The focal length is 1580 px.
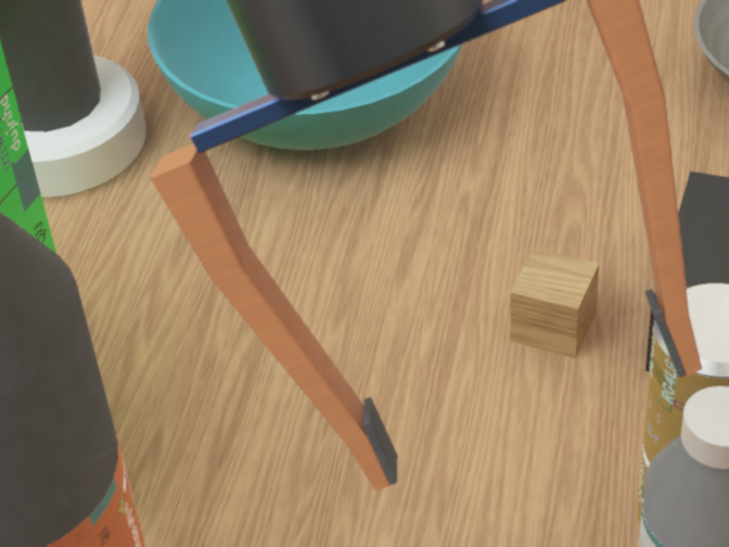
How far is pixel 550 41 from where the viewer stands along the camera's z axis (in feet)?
3.336

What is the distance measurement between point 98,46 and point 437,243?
0.301 meters

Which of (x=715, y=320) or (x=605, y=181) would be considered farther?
(x=605, y=181)

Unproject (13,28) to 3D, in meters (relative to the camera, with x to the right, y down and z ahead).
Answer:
(-0.194, -0.135, 0.875)

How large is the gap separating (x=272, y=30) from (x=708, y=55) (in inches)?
22.28

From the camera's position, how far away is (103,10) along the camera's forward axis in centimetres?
107.6

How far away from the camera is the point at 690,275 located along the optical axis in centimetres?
79.1

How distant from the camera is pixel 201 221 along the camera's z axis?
452 mm

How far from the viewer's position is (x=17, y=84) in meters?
0.902

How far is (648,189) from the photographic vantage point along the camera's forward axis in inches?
17.60

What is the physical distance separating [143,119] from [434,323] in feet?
0.799

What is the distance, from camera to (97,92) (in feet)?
3.073

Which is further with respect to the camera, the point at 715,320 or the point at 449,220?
the point at 449,220

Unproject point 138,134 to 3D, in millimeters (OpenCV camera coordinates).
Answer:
(-136, -84, 949)

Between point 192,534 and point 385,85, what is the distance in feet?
1.153

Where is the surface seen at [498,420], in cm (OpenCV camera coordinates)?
(6.7, 7.3, 78.8)

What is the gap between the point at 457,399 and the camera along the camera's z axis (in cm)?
79.9

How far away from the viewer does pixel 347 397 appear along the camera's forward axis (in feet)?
1.575

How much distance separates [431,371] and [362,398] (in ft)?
0.128

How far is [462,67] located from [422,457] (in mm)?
319
